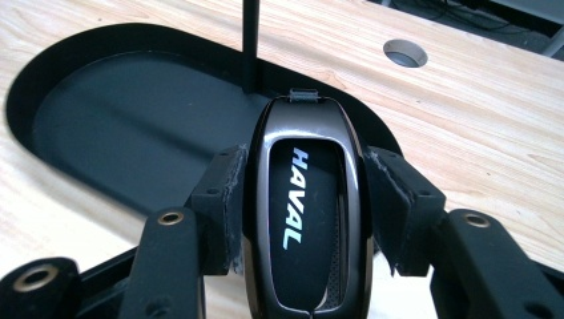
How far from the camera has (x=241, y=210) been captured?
88 mm

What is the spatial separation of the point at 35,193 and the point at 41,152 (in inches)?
1.34

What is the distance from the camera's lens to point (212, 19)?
0.33 m

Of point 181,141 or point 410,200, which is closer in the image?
point 410,200

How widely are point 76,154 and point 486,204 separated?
0.32 meters

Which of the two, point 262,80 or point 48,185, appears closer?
point 48,185

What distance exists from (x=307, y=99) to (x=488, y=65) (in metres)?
0.33

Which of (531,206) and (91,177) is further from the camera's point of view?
(531,206)

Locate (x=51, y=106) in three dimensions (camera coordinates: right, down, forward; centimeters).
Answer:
(-19.0, -4.3, 23.6)

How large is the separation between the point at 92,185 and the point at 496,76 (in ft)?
1.32

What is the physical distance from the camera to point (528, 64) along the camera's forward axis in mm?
335

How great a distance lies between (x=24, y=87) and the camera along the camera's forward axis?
0.22m

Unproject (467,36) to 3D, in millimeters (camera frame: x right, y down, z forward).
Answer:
(231, -152, 355)

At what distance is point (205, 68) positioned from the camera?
27.4cm

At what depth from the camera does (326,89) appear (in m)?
0.24

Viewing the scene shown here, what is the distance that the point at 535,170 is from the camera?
9.76 inches

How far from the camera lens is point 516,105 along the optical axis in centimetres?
29.3
